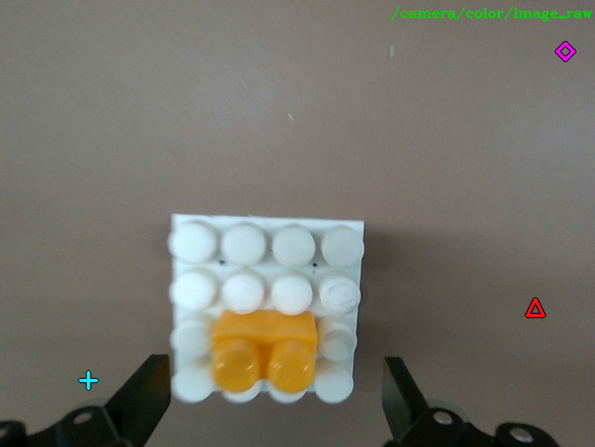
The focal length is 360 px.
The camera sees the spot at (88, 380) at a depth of 26 cm.
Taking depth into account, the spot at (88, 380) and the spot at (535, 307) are 33 cm apart.
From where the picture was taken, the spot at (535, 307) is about 26 cm away.
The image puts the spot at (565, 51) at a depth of 23 cm.
